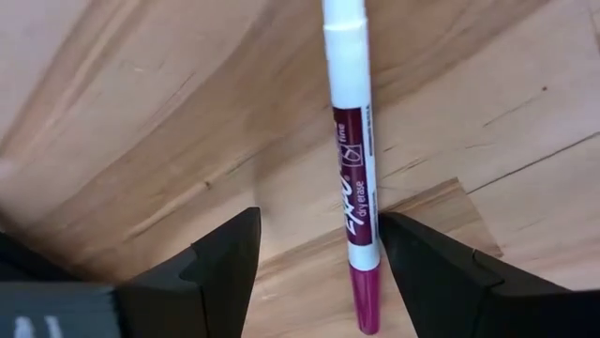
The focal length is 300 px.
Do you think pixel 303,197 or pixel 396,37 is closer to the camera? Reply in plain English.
In the depth comparison of pixel 303,197 and pixel 396,37, the closer one is pixel 396,37.
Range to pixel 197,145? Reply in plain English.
Pixel 197,145 appears at a camera distance of 8.8 cm.
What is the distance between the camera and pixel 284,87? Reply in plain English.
Pixel 284,87 appears at a camera distance of 7.4 cm.
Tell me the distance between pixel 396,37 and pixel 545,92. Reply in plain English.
Measured point to point, pixel 396,37 and pixel 545,92 are 3.6 cm apart.
